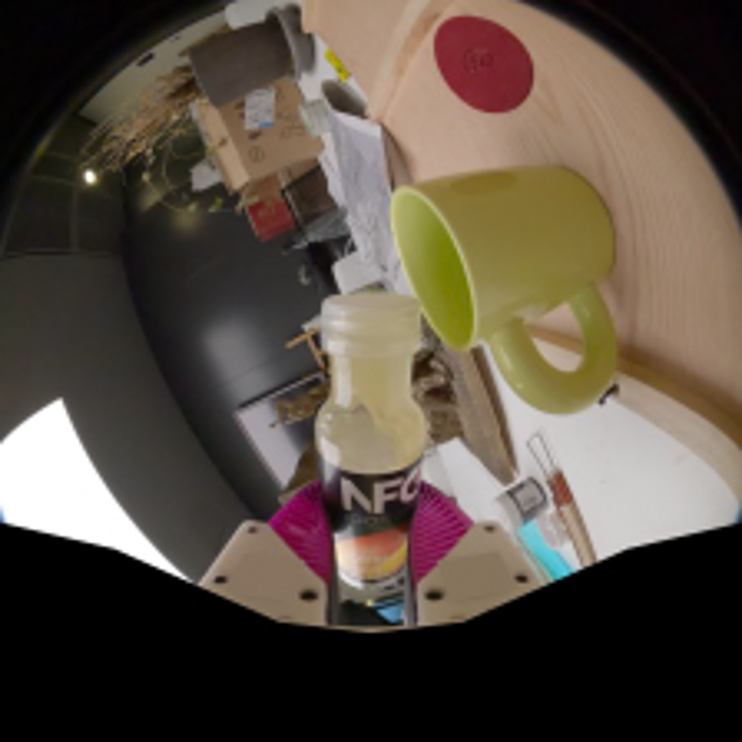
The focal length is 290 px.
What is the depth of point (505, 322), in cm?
9.7
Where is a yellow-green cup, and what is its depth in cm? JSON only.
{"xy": [485, 256], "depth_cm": 8.2}
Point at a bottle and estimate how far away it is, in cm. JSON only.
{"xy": [369, 432], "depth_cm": 10.2}
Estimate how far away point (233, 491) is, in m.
2.631
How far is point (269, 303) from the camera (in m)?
2.258
